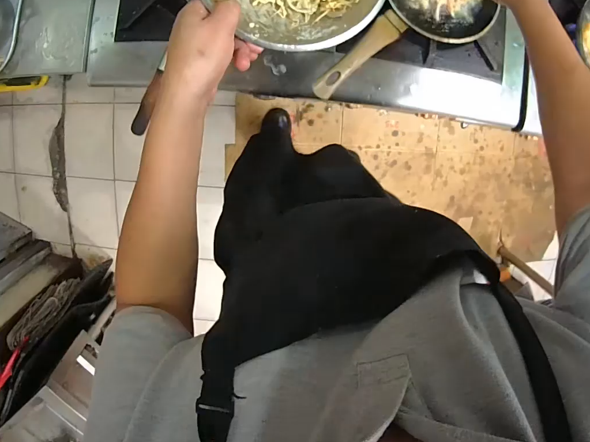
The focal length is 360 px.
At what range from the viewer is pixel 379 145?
1.273 m

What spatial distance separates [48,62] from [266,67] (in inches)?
15.37

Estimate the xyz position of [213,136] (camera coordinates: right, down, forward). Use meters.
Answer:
(-0.302, -0.307, 1.264)

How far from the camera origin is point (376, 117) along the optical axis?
124.4 centimetres

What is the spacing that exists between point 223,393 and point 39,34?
633mm

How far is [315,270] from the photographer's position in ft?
0.915

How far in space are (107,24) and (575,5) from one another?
2.886 ft

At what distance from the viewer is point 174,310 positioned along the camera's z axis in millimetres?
345

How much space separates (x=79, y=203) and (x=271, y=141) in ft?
3.406

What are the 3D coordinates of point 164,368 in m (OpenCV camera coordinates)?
(-0.098, 0.113, 0.238)

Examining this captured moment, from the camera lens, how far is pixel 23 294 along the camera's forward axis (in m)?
0.975

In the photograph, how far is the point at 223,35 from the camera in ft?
0.908

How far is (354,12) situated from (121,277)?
368 millimetres

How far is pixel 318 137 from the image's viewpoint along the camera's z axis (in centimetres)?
124.6

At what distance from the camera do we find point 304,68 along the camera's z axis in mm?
504

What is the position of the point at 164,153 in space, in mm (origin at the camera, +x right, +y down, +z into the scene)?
(-115, -57, 292)

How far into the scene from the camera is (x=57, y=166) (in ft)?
4.025
